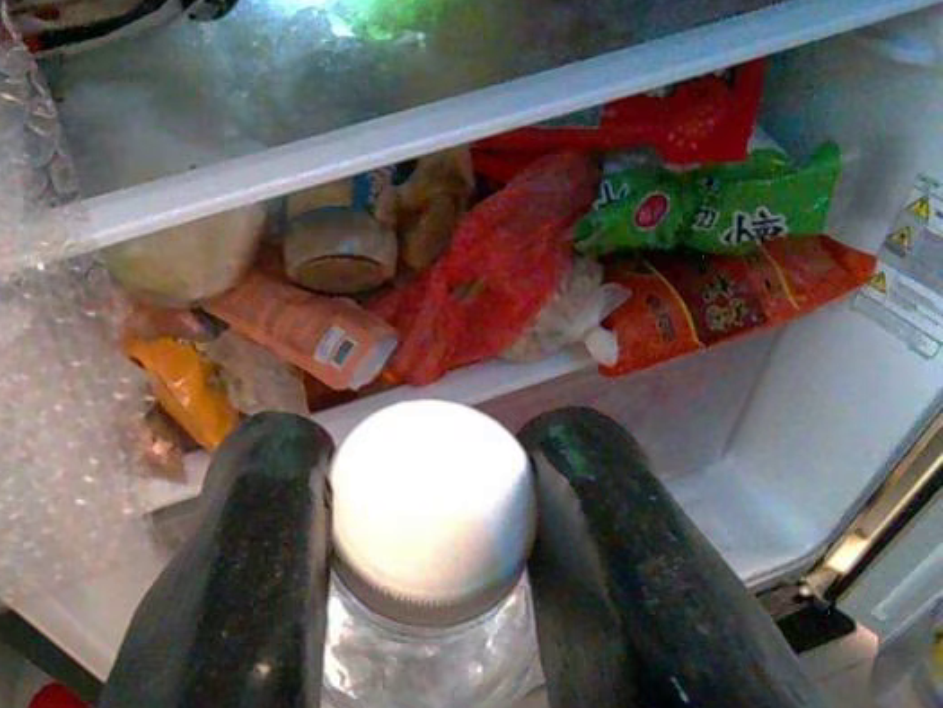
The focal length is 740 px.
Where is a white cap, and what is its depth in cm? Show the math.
Location: (433, 498)
Edges: (432, 401), (432, 624)
Span in pixels = 624 - 401 = 223 px
Real span ≈ 2.6 cm
Distance = focal length * real span / span in pixels = 740 * 2.6 / 223 = 8.6 cm
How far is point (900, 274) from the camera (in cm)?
50.4
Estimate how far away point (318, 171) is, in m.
0.358
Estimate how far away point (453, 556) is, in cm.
8.2
